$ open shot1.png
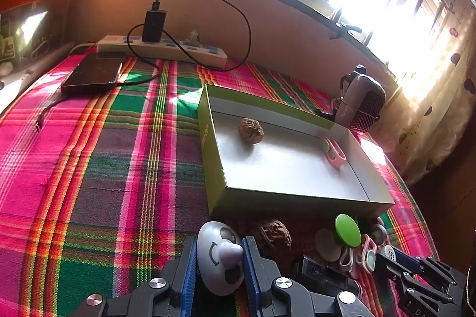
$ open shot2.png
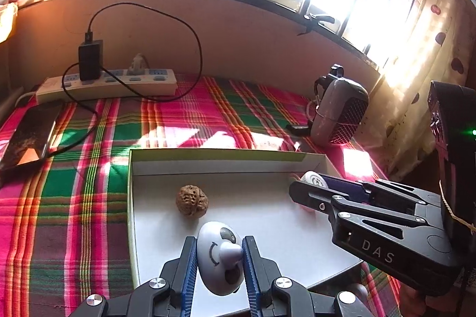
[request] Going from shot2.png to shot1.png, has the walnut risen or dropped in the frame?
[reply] risen
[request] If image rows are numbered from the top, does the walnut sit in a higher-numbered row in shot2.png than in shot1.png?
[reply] yes
